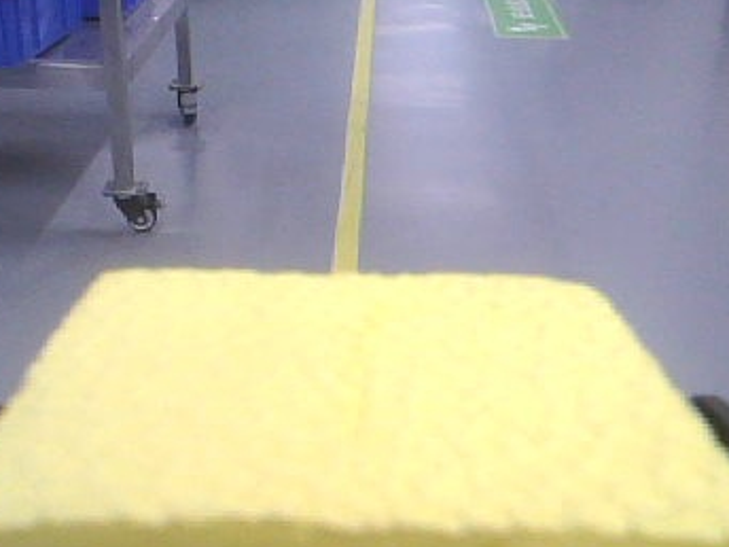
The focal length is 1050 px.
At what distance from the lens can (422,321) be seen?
0.10 m

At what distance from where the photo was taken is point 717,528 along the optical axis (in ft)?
0.25

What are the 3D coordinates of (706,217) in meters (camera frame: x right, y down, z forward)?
(0.765, -0.128, 2.372)

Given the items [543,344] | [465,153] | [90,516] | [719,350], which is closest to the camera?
[90,516]

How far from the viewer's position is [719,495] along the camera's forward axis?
0.08 metres

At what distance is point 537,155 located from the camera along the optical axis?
104.58 inches

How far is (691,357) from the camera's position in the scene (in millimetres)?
1877

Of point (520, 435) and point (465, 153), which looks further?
point (465, 153)

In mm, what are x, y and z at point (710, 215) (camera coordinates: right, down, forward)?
(778, -134, 2383)

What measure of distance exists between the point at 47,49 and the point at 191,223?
48.1 centimetres

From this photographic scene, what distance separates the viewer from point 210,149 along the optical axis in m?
2.66

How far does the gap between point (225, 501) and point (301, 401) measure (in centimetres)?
1.4

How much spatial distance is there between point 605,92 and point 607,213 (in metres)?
0.83

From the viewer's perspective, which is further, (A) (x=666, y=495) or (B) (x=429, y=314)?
(B) (x=429, y=314)

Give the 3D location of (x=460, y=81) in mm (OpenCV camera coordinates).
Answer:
(291, -582, 3143)

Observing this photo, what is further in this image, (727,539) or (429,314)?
(429,314)

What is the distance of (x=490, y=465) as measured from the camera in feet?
0.26

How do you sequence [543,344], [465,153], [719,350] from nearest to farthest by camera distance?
[543,344]
[719,350]
[465,153]

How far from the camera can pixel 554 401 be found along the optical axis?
89 mm

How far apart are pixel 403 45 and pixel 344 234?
1379 mm

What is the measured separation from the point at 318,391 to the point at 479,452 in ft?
0.05

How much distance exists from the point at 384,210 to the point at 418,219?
8.3 cm

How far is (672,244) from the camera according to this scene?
224.8cm
